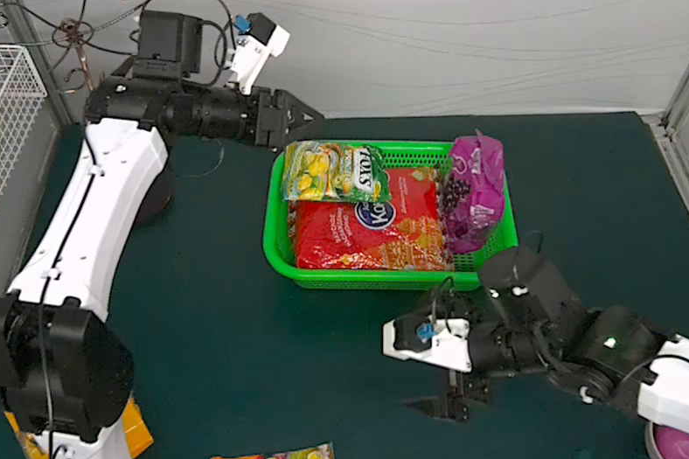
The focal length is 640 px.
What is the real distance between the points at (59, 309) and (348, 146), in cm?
63.4
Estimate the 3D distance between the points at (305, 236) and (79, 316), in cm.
50.9
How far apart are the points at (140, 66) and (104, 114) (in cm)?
8.6
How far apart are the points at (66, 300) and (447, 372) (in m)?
0.375
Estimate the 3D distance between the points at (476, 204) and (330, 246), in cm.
22.7
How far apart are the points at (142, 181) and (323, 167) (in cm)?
46.6
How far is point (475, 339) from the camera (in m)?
0.656
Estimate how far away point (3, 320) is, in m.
0.467
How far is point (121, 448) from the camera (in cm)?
59.5
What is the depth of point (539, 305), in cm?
57.6
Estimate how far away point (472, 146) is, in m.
0.987
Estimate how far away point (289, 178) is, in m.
1.008
